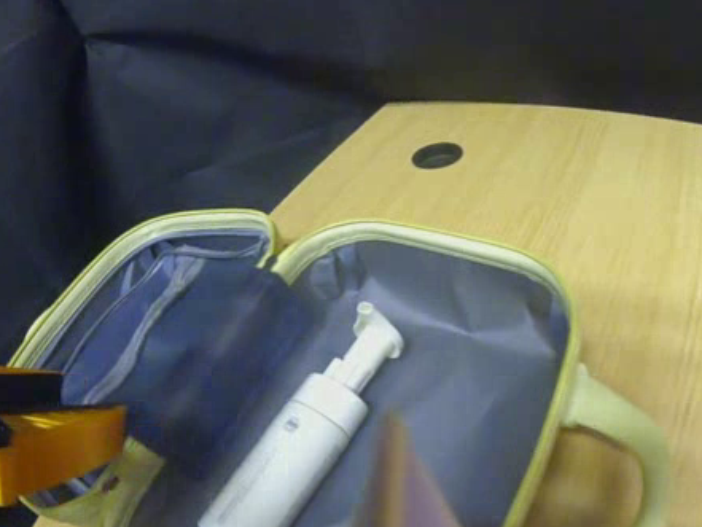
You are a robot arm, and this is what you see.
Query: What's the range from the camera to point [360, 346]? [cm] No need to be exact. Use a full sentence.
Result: Seen from the camera, point [360, 346] lies at a depth of 33 cm.
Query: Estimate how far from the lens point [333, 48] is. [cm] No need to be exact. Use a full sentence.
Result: The camera is separated from point [333, 48] by 58 cm.
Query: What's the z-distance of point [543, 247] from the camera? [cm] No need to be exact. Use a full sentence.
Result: Point [543, 247] has a depth from the camera of 39 cm.
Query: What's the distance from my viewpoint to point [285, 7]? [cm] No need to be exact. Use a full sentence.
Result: Measured from the camera, point [285, 7] is 54 cm away.
